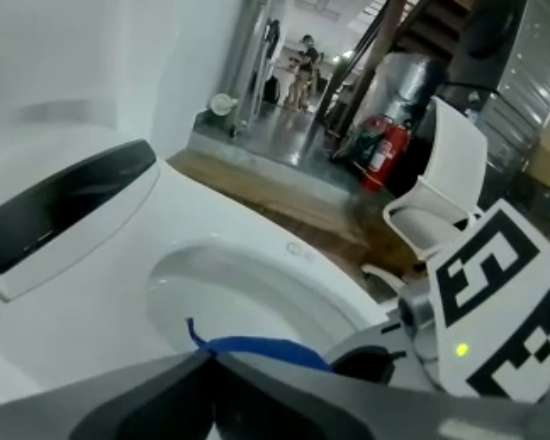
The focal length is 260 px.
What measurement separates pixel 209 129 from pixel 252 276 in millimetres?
1223

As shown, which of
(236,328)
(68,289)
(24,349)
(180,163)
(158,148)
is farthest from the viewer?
(180,163)

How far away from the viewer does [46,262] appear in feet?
0.502

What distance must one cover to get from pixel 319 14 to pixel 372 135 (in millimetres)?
4087

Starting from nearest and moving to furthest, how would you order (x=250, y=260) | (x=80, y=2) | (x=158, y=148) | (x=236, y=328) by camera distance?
(x=80, y=2) < (x=250, y=260) < (x=236, y=328) < (x=158, y=148)

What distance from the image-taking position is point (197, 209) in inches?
15.26

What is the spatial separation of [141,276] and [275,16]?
158.3 centimetres

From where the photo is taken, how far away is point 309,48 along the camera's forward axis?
4.529 m

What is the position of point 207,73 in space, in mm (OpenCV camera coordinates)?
(-313, -765, 1200)

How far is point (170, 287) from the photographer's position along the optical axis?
1.436 feet

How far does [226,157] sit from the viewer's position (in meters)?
1.375

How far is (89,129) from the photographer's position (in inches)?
11.63

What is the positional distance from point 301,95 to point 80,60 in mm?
5016

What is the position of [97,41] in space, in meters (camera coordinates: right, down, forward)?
(-0.224, -0.251, 0.252)

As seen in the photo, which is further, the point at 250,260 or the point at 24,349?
the point at 250,260

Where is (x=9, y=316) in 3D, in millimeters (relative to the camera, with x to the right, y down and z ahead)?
(-182, 71, 112)

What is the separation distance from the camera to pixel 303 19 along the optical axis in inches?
168.39

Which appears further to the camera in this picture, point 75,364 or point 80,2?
point 80,2

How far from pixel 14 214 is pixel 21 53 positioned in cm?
17.0

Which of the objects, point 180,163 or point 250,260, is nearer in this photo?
point 250,260

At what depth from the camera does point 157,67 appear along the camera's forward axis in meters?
0.348

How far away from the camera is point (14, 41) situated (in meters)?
0.132

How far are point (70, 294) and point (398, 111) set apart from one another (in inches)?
95.98
